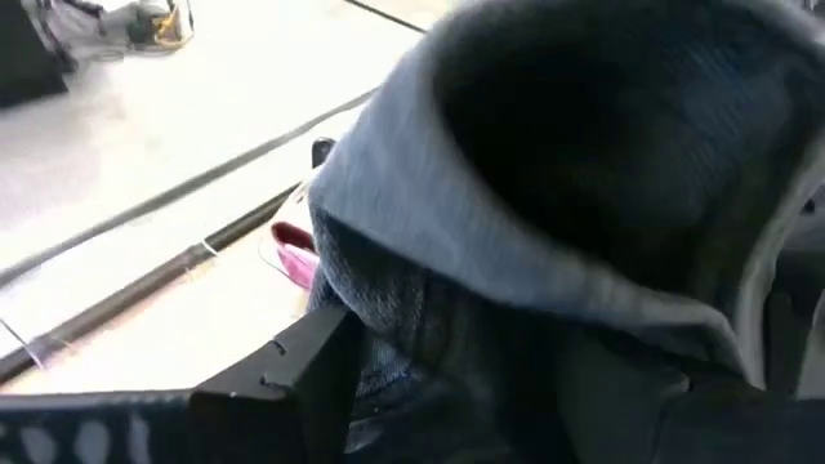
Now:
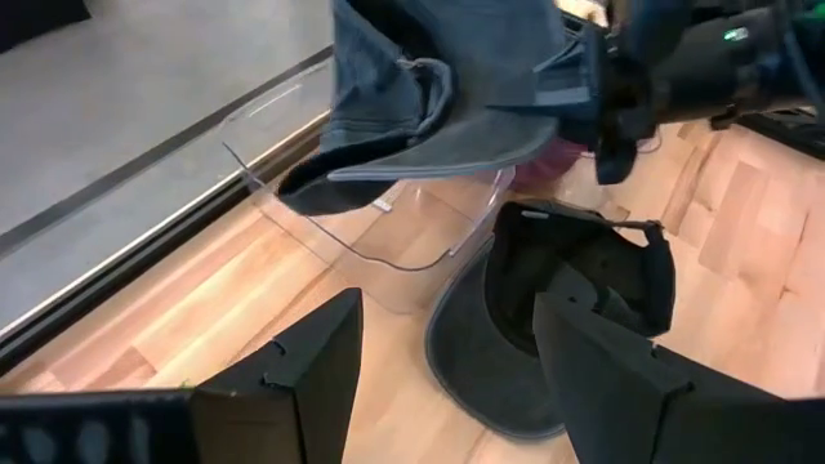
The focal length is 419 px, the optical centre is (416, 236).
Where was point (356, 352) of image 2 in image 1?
on the gripper
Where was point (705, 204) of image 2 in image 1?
hidden
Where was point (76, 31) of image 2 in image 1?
[51, 103]
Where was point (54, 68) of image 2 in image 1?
[18, 138]
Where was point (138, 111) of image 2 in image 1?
[94, 184]
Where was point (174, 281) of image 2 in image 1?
out of view
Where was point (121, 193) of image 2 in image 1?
[57, 269]
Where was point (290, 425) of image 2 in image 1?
on the gripper
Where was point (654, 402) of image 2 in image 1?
on the gripper
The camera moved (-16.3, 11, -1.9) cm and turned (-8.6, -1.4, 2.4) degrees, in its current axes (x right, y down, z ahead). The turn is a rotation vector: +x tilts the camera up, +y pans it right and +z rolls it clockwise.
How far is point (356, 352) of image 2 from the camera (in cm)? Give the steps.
Match in image 1: it moves with the camera, so can't triangulate
Estimated depth ≈ 9.5 cm
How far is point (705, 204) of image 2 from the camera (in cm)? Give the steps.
Match in image 1: hidden, so can't triangulate
Estimated depth ≈ 52.2 cm
